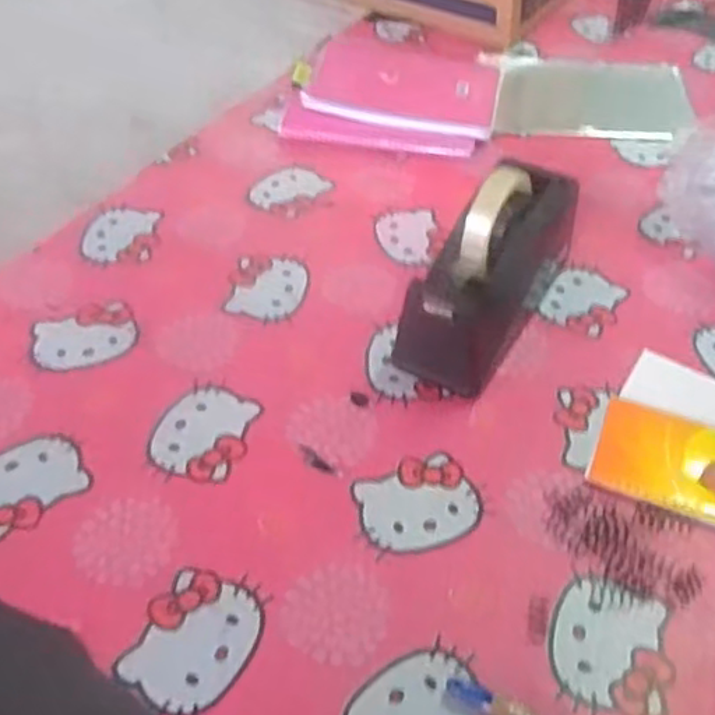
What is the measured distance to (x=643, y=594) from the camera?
1.758 ft

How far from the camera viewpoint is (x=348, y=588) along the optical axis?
21.86 inches

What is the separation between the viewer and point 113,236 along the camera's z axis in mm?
807

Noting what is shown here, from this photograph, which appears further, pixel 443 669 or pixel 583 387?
pixel 583 387

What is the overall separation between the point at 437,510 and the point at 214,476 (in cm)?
16.4

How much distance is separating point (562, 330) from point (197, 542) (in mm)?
339

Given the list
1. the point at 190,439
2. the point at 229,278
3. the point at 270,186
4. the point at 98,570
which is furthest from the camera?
the point at 270,186

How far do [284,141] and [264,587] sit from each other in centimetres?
51.5

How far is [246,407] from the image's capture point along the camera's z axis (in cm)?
65.9

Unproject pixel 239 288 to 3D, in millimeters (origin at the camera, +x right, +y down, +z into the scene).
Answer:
(-106, -65, 751)

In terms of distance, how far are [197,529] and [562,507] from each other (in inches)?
9.95

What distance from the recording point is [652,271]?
73.8cm

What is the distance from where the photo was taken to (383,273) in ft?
2.475

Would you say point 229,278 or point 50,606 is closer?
point 50,606

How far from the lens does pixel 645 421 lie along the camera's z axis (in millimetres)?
620

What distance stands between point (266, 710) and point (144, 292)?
1.260 feet

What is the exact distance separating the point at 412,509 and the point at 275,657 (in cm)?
12.9

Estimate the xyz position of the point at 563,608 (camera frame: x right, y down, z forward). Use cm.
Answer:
(13.3, 15.9, 53.5)

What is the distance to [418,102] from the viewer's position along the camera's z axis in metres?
0.923

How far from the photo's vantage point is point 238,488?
0.612m

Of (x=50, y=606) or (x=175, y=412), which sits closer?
(x=50, y=606)

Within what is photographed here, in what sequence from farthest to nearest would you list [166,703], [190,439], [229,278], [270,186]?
[270,186] > [229,278] > [190,439] > [166,703]

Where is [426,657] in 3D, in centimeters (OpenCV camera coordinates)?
(4.4, 18.0, 52.2)
